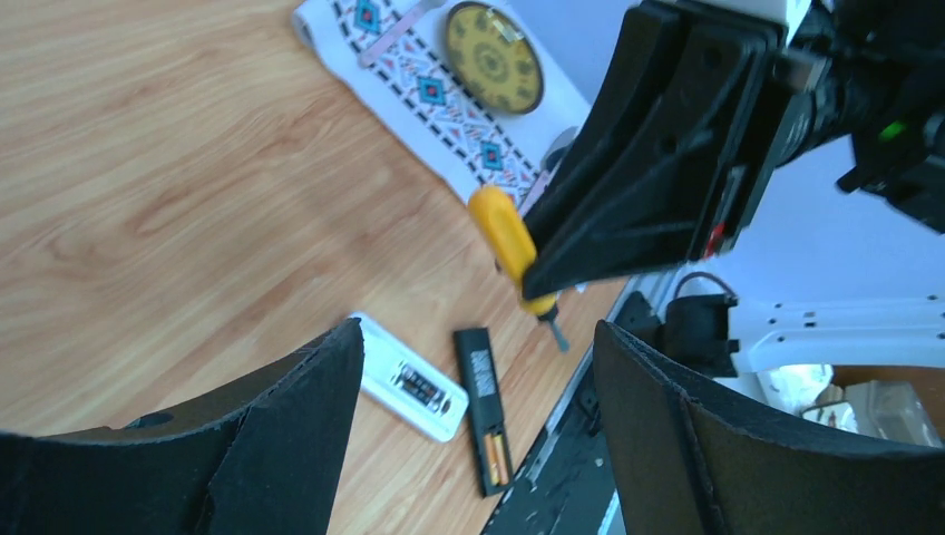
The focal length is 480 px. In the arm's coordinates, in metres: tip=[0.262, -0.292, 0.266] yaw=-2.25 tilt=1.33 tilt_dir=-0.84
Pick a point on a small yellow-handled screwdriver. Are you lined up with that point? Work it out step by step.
Small yellow-handled screwdriver: pixel (497, 217)
Where the gripper would land if it went straight down: (274, 404)
Offset right in the picture ≈ 0.013 m
Offset up in the picture ≈ 0.046 m
Picture right, in the arm's axes = (cos(yaw), sin(yaw)) = (cos(-2.25), sin(-2.25)) = (-0.628, -0.778)
Picture up, in the arm's axes = (-sin(yaw), cos(yaw)) = (0.778, -0.628)
Move = offset right × picture right + offset up × picture up = 0.013 × (-0.628, -0.778) + 0.046 × (0.778, -0.628) = (0.028, -0.039) m
Goal = tip + move = (0.262, -0.292) + (0.028, -0.039) = (0.290, -0.331) m
Distance to move = √(0.028² + (-0.039)²) = 0.048 m
Lined up (within 0.02 m)? 0.048 ≥ 0.02, so no
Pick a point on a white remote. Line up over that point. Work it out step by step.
White remote: pixel (401, 379)
Where the gripper would land if it went straight down: (274, 404)
Offset right in the picture ≈ 0.092 m
Offset up in the picture ≈ 0.026 m
Picture right, in the arm's axes = (cos(yaw), sin(yaw)) = (cos(-2.25), sin(-2.25)) = (-0.628, -0.778)
Picture up, in the arm's axes = (-sin(yaw), cos(yaw)) = (0.778, -0.628)
Move = offset right × picture right + offset up × picture up = 0.092 × (-0.628, -0.778) + 0.026 × (0.778, -0.628) = (-0.038, -0.088) m
Goal = tip + move = (0.262, -0.292) + (-0.038, -0.088) = (0.224, -0.380) m
Distance to move = √((-0.038)² + (-0.088)²) = 0.096 m
Lined up already (within 0.02 m)? 0.096 ≥ 0.02, so no
